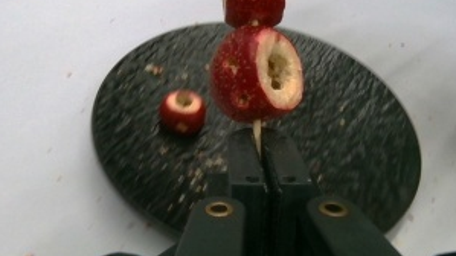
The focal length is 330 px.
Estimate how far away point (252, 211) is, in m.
0.077
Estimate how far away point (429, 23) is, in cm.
37.3
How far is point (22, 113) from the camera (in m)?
0.224
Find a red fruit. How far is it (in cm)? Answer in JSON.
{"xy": [256, 75], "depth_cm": 7.7}
